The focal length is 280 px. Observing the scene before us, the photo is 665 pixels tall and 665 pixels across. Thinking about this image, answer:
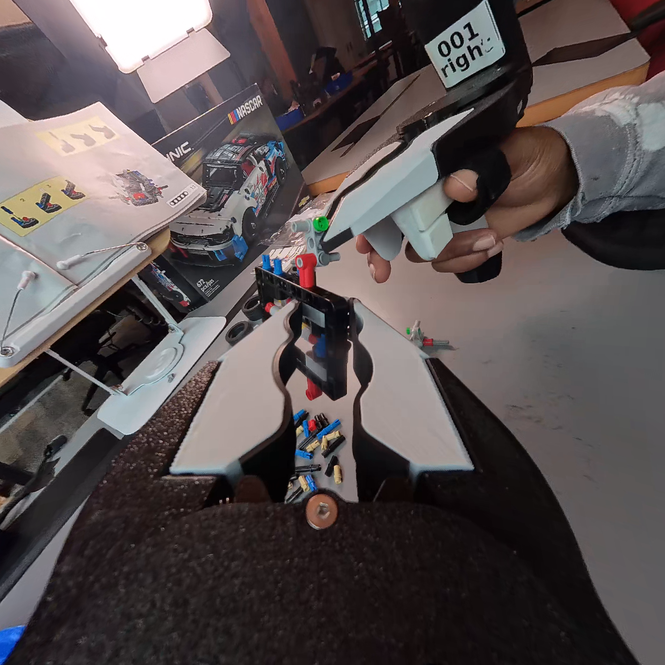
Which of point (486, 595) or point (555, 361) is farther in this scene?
point (555, 361)

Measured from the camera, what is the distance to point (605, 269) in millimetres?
242

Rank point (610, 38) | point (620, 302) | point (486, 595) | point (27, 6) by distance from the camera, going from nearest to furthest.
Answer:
point (486, 595) → point (620, 302) → point (27, 6) → point (610, 38)

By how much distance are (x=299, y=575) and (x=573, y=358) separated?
0.796 feet

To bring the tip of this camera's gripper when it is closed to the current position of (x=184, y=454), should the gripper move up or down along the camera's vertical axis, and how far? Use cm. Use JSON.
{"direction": "down", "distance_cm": 4.3}

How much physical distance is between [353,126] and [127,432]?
1.21m

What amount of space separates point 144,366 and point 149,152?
359 mm

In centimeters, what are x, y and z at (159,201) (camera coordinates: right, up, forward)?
(-27.4, 20.8, 44.1)

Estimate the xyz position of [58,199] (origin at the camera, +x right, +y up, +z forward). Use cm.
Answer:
(-35.2, 17.1, 35.7)

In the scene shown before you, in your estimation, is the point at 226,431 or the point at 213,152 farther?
the point at 213,152

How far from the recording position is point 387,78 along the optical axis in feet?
11.79

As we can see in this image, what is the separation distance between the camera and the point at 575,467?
6.44 inches

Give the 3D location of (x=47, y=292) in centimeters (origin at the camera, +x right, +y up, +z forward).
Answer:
(-33.8, 4.8, 33.2)

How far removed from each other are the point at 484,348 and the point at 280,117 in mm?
3308

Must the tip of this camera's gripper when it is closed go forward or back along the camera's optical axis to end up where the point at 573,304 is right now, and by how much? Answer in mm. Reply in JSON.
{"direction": "forward", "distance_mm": 80}

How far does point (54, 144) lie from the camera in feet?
1.24

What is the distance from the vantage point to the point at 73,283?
0.35 metres

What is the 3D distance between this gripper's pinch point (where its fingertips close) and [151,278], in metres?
0.54

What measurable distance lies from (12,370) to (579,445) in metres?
0.53

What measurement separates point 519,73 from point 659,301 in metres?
0.19

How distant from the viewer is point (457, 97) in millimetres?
157

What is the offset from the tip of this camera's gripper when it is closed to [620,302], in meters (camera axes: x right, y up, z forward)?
(0.224, 0.009, 0.064)

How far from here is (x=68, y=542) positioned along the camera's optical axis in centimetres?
4.8

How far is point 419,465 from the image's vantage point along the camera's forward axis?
0.06 meters

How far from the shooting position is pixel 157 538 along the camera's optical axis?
48mm

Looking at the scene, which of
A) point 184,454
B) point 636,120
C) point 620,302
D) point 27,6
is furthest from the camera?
point 27,6

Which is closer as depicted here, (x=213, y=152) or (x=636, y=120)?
(x=636, y=120)
